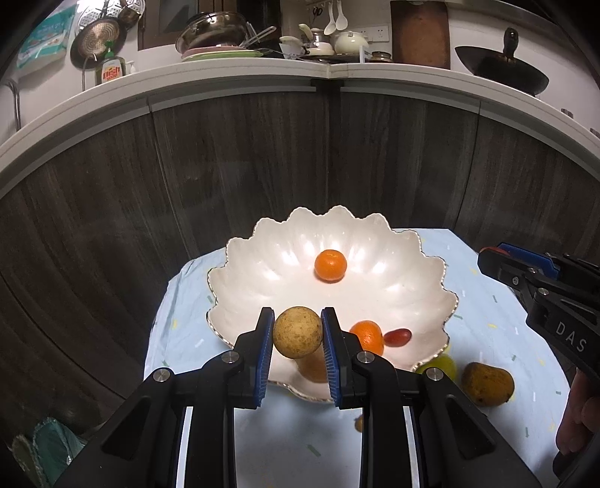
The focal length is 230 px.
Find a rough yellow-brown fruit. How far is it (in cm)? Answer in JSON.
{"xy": [299, 327], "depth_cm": 10.2}
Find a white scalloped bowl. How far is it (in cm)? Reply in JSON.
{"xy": [390, 285], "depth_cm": 30.3}
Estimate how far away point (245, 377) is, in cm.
6.9
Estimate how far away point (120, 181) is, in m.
0.278
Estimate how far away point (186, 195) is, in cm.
38.3
